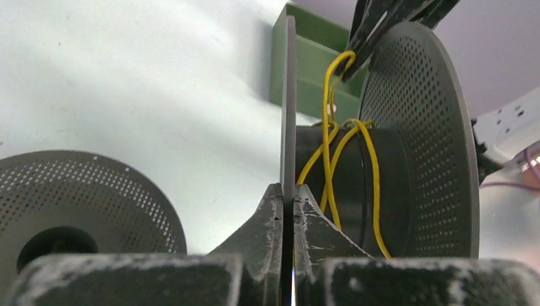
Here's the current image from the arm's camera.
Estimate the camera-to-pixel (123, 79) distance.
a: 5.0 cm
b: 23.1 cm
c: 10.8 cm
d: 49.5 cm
d
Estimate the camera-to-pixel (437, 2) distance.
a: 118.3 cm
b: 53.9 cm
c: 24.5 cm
c
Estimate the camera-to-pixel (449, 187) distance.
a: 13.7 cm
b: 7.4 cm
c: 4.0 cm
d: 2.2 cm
a
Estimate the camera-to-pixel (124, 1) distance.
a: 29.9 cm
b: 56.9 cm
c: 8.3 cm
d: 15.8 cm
b
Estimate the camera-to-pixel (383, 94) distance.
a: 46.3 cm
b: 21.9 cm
b
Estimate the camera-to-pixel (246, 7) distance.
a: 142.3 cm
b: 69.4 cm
b
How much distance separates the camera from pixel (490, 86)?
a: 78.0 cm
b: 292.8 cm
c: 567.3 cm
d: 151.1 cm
a
